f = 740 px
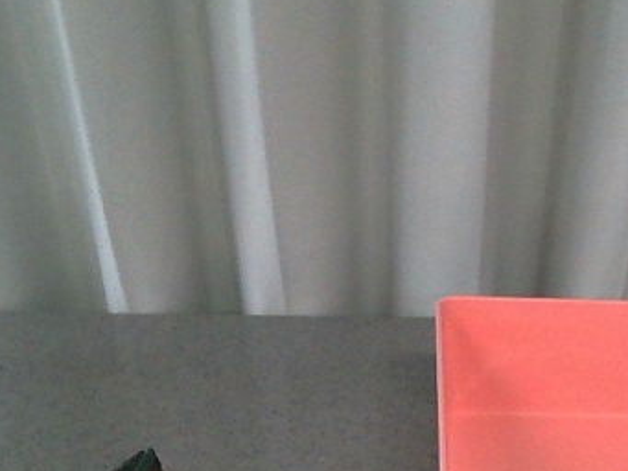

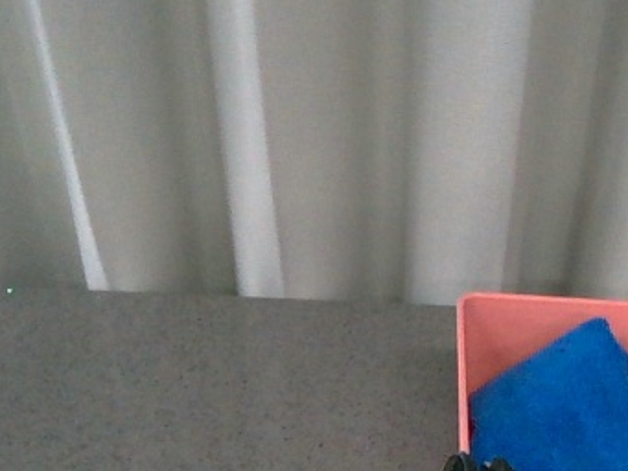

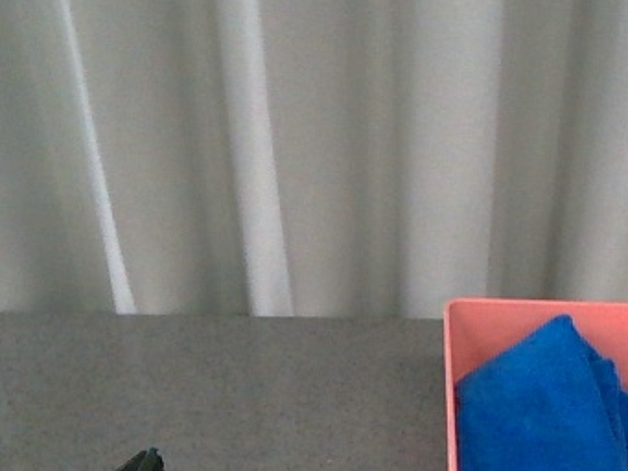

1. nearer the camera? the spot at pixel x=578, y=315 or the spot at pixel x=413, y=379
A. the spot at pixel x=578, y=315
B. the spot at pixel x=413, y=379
A.
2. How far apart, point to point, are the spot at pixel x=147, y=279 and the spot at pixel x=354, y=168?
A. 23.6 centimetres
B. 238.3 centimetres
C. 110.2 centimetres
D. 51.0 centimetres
A.
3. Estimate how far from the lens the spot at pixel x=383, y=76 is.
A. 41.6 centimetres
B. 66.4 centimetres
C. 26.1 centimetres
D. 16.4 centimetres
B.
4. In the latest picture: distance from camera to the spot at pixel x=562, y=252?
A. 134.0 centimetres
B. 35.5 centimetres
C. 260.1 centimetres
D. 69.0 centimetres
D.
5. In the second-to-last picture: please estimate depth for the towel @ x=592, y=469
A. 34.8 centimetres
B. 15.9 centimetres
A.
